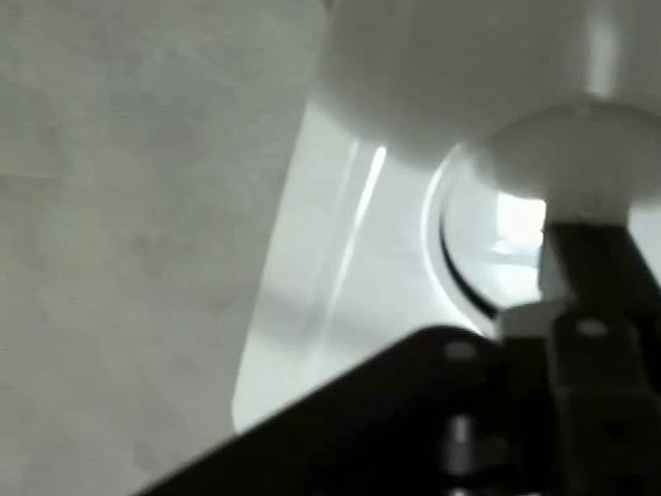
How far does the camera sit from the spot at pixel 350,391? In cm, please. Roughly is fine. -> roughly 11 cm
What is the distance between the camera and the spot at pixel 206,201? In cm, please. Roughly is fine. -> roughly 37 cm
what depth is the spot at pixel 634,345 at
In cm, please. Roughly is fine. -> roughly 12 cm
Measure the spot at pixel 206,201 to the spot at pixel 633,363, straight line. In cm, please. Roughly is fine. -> roughly 27 cm
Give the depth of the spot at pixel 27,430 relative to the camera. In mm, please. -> roughly 458 mm
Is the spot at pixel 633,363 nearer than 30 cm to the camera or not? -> yes
